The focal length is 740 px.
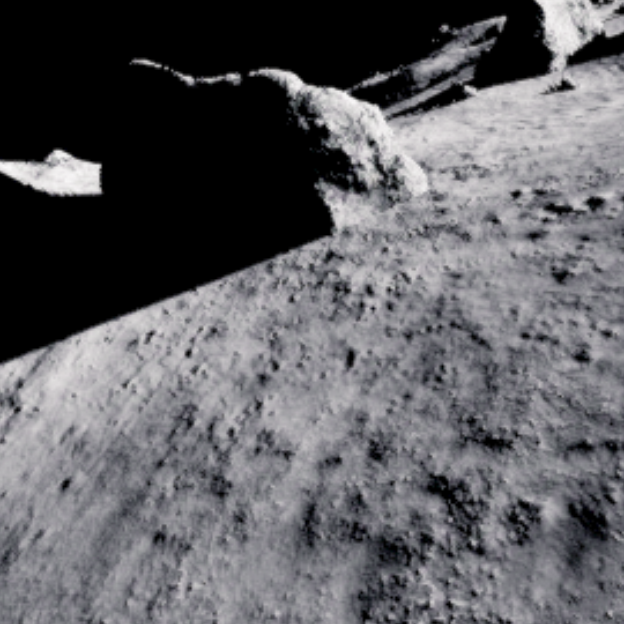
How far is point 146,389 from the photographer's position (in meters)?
18.4

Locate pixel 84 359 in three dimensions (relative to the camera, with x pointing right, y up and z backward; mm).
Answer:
(-6106, -1264, -22063)

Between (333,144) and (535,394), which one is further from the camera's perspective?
(333,144)

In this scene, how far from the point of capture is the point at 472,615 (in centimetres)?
763

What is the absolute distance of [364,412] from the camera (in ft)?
42.3

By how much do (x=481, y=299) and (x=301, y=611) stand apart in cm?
799

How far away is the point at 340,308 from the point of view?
1818 cm

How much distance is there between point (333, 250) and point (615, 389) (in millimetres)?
14038

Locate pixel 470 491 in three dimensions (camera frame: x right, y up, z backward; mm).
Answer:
(2096, -2318, -9503)

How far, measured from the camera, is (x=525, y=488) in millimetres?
9004

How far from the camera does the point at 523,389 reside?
11119mm

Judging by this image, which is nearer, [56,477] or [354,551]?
[354,551]

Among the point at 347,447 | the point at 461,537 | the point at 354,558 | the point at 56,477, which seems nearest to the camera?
the point at 461,537

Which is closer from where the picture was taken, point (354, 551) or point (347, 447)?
point (354, 551)

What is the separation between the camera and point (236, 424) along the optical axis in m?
14.7

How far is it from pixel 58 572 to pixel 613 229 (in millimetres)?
12254

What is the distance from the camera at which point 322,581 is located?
936 centimetres

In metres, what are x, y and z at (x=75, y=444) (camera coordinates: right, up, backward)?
(-4.90, -2.81, -17.15)

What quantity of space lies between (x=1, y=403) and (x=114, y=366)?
3073 mm

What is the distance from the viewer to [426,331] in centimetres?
1484

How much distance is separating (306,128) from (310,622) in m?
18.3

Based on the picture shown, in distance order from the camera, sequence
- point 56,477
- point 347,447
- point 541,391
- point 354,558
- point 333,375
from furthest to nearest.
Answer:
point 56,477, point 333,375, point 347,447, point 541,391, point 354,558

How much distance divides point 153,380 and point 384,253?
699cm
